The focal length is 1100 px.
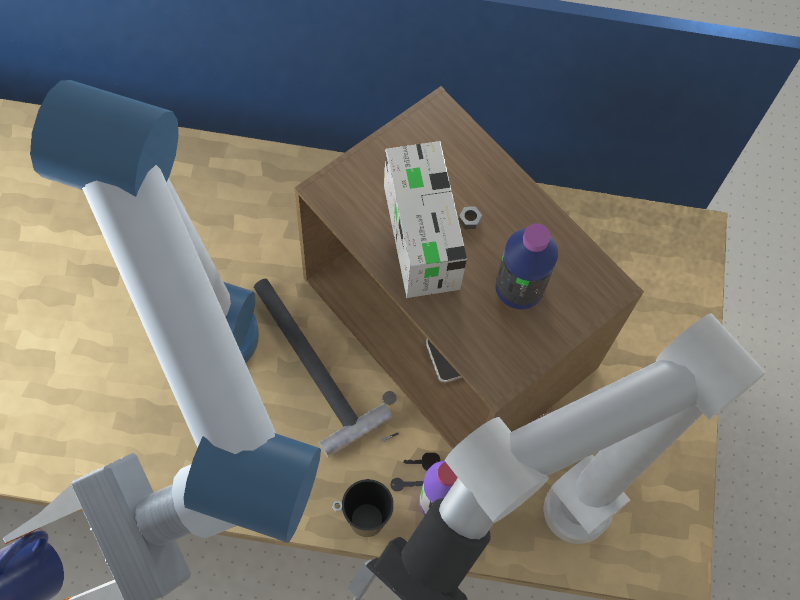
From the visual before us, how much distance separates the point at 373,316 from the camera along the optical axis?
1669 mm

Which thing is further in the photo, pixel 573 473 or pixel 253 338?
pixel 253 338

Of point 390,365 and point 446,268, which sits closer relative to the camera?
point 446,268

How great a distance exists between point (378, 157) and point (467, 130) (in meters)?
0.127

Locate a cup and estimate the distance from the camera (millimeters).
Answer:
(367, 507), 1558 millimeters

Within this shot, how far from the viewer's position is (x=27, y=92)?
6.456 ft

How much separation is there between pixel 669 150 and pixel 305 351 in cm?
69.3

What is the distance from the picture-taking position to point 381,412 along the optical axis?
1.590 m

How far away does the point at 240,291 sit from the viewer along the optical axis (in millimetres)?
1540

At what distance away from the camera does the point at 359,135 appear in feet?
6.310

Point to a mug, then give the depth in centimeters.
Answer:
[30,569], 116.6 centimeters

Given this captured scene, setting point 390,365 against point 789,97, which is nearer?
point 390,365

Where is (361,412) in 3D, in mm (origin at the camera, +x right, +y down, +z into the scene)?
(-57, 165, 1617)

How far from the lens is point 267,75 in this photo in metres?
1.799

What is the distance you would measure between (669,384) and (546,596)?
1.229 m

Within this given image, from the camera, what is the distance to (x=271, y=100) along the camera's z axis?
6.121 feet

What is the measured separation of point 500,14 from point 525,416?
0.570 meters

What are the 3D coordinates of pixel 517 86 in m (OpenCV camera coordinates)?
(0.183, -0.333, 1.718)

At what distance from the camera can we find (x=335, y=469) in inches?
62.27
